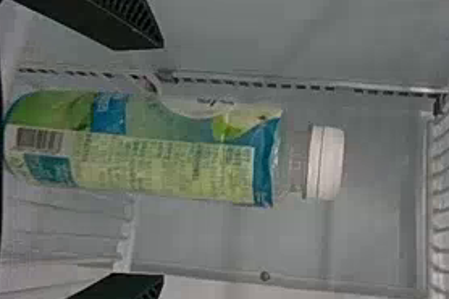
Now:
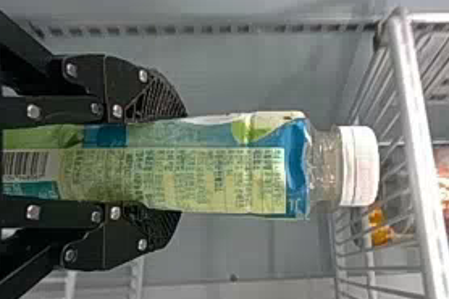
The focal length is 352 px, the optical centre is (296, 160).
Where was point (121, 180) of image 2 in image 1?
moved
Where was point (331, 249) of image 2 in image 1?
[421, 256]
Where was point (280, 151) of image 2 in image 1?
moved
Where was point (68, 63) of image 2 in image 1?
moved
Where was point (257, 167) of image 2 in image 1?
moved
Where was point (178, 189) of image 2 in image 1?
moved
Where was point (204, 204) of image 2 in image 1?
moved
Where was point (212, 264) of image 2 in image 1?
[238, 250]
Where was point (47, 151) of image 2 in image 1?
moved
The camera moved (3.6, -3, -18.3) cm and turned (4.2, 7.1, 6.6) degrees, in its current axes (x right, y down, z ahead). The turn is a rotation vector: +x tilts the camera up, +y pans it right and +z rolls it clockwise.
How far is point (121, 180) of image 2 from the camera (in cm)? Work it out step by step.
Match in image 1: it moved, so can't triangulate
Depth by eye ≈ 15.0 cm
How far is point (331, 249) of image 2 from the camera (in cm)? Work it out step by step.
Match in image 1: (421, 256)
Lens distortion: small
Corrected for the turn = (421, 256) rotated by (-4.2, -7.1, -6.6) degrees = (387, 268)
Parallax in x = 387 − 331 = 56 px
Pixels from centre = 387 − 296 = 91 px
Depth = (focal length × move right − pixels from centre × move ahead) ÷ parallax = (352 × 3.6 − 91 × (-18.3)) ÷ 56 = (1267.2 − (-1665.3)) ÷ 56 = 2932.5 ÷ 56 = 52.4 cm
